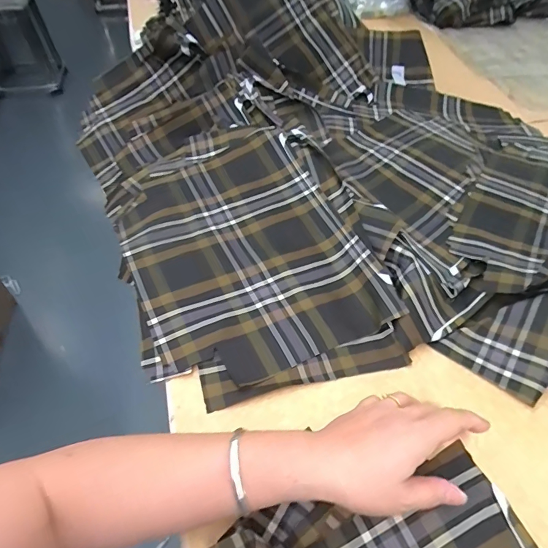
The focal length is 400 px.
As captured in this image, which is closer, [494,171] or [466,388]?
[466,388]

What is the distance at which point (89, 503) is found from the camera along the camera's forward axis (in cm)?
27.3

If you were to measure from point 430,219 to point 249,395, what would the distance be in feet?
1.17

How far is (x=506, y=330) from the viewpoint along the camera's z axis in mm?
450

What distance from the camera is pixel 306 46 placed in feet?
2.35

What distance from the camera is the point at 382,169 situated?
2.016ft

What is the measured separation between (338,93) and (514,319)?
50.3cm

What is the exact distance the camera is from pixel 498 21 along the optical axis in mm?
1062

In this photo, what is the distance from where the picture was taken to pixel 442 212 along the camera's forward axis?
1.875ft

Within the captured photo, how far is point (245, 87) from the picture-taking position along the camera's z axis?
67.6 cm

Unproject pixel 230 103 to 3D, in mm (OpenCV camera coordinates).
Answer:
(-72, -279, 657)

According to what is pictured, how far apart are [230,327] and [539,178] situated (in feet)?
1.70

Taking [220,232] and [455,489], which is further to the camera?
[220,232]

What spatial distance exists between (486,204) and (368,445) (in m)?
0.43

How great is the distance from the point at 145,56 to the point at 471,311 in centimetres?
63.9

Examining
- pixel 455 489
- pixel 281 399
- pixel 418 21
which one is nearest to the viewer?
pixel 455 489

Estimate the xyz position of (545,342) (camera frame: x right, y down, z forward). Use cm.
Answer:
(28.9, 7.4, 42.7)

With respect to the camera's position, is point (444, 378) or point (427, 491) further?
point (444, 378)

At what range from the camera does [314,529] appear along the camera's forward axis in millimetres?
309

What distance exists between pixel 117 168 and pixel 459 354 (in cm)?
55.7

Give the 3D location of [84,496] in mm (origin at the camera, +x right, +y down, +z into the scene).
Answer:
(-129, 151, 272)

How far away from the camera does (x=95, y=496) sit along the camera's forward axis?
0.899ft

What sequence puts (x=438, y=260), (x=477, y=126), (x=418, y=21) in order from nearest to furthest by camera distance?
(x=438, y=260)
(x=477, y=126)
(x=418, y=21)
